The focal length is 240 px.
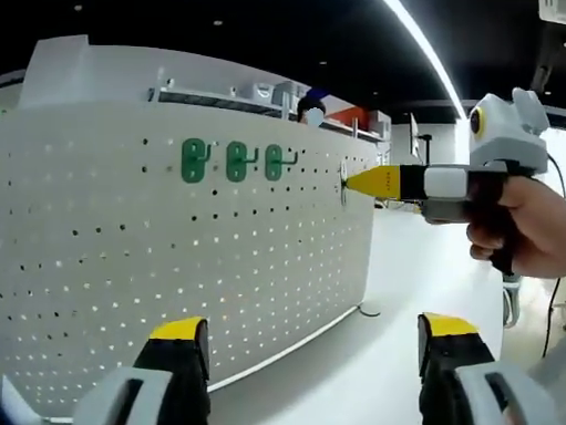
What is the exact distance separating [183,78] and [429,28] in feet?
9.812

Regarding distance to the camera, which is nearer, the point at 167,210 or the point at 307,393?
the point at 167,210

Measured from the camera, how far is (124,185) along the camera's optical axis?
18.0 centimetres

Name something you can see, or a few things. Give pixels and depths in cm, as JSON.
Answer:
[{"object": "white pegboard", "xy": [120, 261], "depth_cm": 18.5}]

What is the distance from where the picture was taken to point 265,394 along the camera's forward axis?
0.872 ft

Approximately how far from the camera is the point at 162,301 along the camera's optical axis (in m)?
0.217

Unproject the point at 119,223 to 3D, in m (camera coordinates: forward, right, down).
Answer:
(0.181, -0.155, 0.010)

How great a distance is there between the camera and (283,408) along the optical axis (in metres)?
0.239

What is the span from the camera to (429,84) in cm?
316.6

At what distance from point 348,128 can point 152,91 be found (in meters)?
2.739

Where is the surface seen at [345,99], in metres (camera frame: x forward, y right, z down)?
(4.100, 1.166, -2.233)

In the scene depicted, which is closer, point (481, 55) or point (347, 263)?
point (347, 263)

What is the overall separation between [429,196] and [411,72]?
406.4 centimetres

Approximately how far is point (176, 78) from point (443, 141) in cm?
550.4

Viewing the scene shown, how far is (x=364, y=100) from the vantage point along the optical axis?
4156mm

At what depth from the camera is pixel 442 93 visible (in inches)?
132.29

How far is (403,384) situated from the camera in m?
0.254

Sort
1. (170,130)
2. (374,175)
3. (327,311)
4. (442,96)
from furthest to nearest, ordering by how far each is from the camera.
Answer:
1. (442,96)
2. (327,311)
3. (170,130)
4. (374,175)
